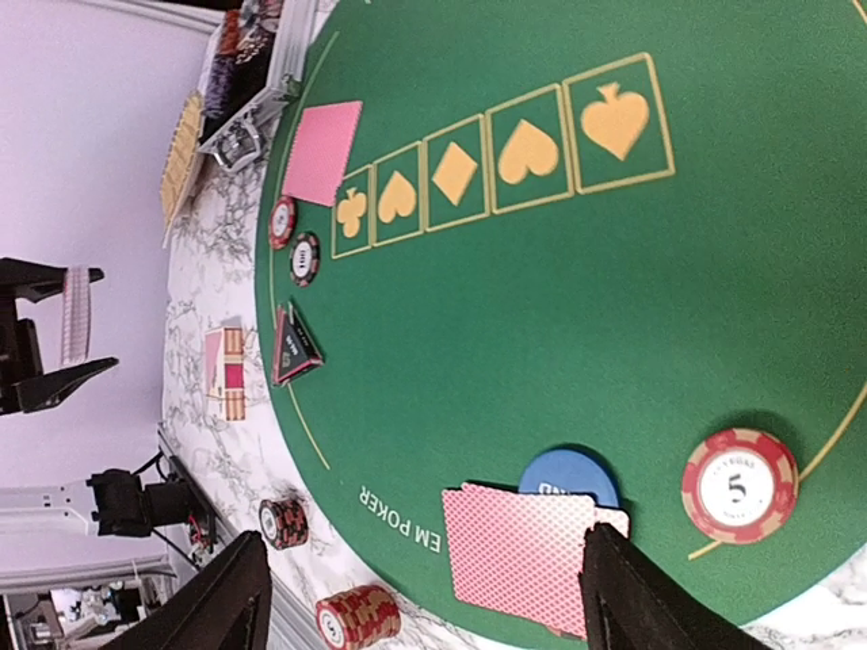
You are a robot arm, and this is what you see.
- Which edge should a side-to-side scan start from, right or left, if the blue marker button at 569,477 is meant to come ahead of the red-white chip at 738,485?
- Left.
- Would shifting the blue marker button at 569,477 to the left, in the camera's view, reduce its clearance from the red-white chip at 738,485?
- No.
